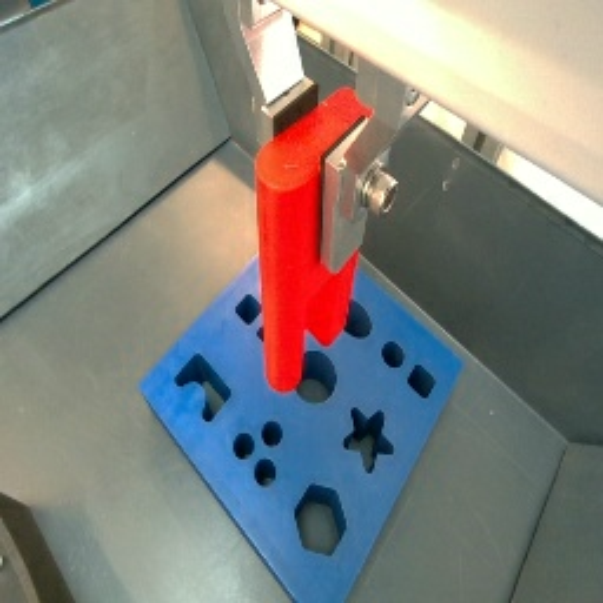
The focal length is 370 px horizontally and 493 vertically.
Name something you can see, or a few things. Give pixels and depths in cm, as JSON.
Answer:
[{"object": "flat blue board", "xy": [328, 462], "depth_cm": 32.1}]

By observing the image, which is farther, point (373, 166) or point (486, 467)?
point (486, 467)

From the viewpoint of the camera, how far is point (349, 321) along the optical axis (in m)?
0.42

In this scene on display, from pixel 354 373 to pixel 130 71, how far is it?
396 mm

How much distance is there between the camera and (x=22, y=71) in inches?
15.46

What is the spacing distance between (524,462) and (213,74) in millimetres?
546

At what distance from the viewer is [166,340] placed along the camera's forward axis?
423mm

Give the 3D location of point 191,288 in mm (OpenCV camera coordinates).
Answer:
(-127, -12, 454)

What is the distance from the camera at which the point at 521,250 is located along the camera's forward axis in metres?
0.36

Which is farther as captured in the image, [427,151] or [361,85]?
[427,151]

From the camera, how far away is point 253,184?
0.54 metres

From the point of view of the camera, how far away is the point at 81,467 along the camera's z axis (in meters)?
0.36

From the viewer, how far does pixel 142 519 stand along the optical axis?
0.34 meters

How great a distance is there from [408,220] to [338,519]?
25.7 cm

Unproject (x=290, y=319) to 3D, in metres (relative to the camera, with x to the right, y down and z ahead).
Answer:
(-0.002, 0.006, 0.151)

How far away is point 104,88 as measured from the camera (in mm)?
448

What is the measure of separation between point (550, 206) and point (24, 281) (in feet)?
1.85
